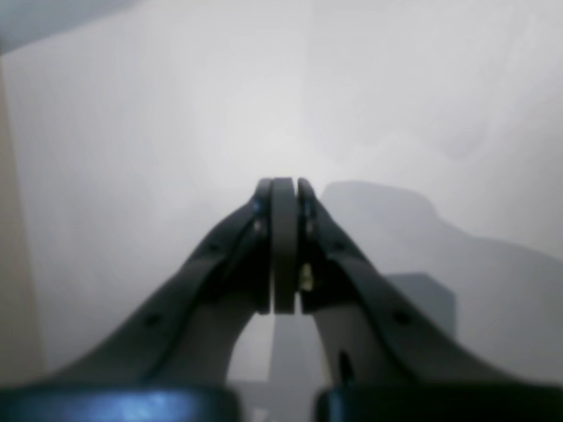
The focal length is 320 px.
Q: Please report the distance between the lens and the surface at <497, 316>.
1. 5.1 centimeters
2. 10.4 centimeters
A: 2.
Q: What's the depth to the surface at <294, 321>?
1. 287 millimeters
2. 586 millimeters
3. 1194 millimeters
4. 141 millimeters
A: 4.
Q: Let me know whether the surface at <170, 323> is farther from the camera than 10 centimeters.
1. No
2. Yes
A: 1.
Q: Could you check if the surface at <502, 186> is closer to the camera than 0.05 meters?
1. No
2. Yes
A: 1.
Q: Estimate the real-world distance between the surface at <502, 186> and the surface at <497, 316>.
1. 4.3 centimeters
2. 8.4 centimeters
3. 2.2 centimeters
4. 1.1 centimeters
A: 1.
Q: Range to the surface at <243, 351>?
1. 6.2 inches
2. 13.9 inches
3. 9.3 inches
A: 1.
